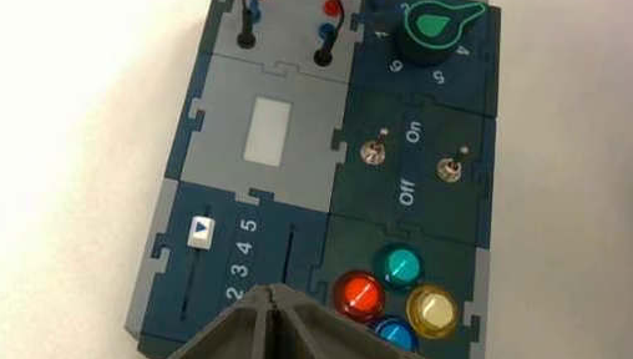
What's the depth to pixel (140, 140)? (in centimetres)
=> 43.9
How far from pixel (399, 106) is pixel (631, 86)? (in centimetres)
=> 29.3
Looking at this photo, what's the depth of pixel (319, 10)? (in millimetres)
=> 417
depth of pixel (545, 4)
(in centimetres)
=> 58.7
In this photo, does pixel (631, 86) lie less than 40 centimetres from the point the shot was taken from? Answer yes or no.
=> no
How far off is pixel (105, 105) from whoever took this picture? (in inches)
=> 17.5
